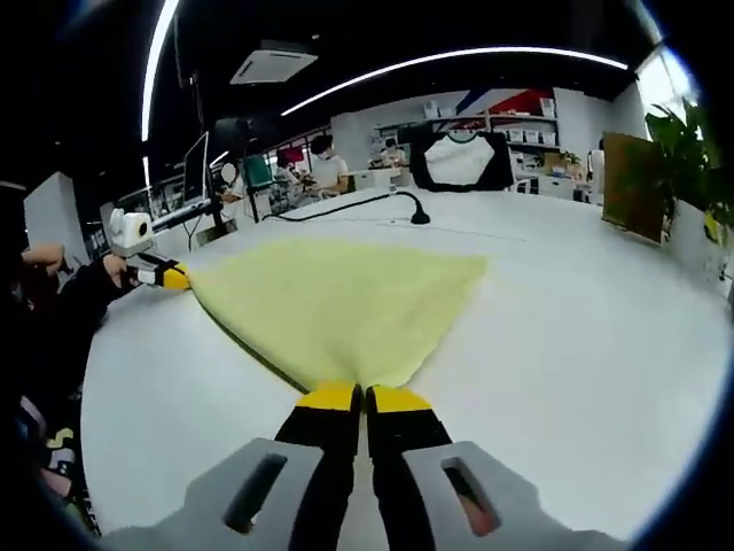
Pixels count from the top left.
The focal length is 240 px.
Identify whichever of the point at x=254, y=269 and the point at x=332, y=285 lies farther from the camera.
The point at x=254, y=269
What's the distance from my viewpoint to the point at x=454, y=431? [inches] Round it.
About 4 in
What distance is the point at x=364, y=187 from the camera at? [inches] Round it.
About 136 in
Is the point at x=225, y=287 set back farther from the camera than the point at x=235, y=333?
Yes
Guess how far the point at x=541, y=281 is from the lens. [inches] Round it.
About 8 in
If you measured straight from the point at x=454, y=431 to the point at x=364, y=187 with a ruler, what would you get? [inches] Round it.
About 143 in
